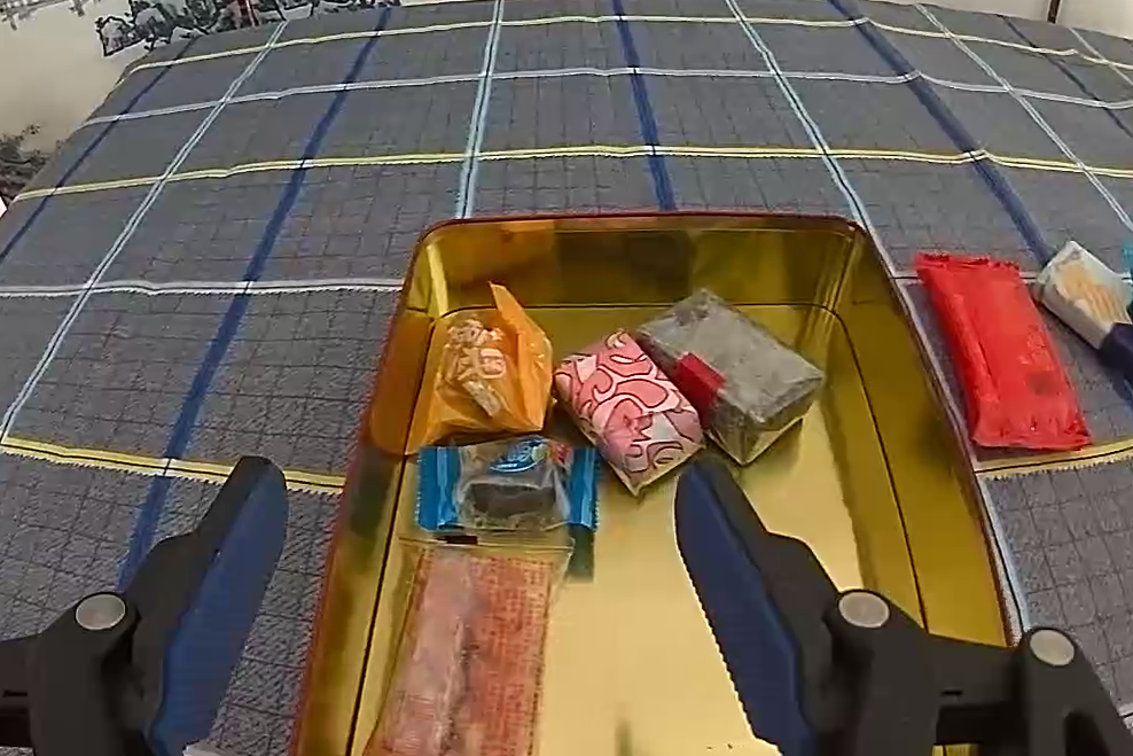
Rotate the picture so its right edge becomes the top. Is the blue-wrapped snack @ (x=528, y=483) now below or above the red packet @ (x=1012, y=380)? -> Below
Which direction, right or left, is a sideways-moving arm going if it passes over the red packet @ (x=1012, y=380) before the blue-wrapped snack? -> Left
